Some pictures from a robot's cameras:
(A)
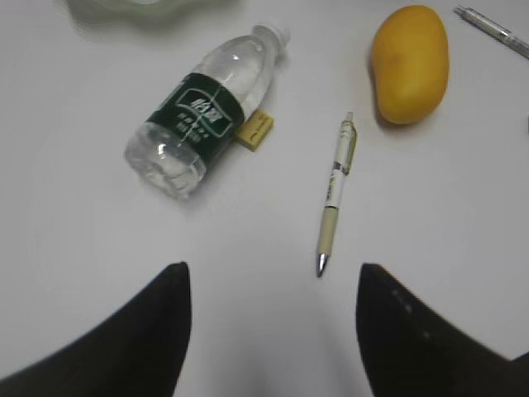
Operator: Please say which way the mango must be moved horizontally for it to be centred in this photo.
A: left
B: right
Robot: A
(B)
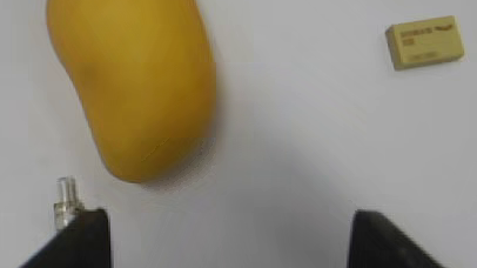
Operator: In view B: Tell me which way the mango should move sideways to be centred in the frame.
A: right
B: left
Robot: A
